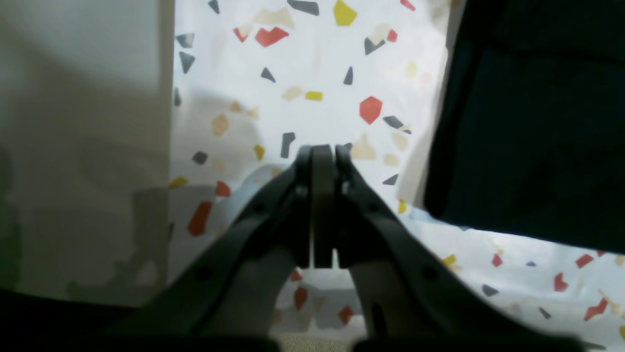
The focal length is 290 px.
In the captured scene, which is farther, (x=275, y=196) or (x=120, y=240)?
(x=120, y=240)

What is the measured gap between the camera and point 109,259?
17.5cm

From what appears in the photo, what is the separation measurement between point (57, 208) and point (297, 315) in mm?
155

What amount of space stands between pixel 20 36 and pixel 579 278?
34.5 centimetres

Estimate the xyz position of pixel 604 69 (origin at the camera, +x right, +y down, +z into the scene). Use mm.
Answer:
(157, -57, 148)

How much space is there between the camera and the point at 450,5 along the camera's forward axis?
14.7 cm

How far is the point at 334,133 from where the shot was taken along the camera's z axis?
0.523 ft

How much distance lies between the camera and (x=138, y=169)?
0.544 ft

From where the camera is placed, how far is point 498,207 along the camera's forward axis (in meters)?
0.160

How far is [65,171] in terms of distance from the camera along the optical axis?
167 mm

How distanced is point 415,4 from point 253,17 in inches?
3.31

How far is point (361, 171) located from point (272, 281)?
0.090 m

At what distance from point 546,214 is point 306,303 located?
0.484 feet

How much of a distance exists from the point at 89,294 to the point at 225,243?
16.6 cm

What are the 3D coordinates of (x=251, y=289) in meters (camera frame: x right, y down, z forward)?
(-0.016, 0.030, 0.075)

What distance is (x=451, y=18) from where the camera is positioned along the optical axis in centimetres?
14.8

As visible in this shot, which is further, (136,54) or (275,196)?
(136,54)

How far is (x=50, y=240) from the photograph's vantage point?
0.571 feet

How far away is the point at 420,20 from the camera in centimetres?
14.9

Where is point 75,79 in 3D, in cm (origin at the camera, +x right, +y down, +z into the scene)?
(-12.9, -5.3, 15.9)

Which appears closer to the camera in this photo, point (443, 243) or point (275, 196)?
point (275, 196)
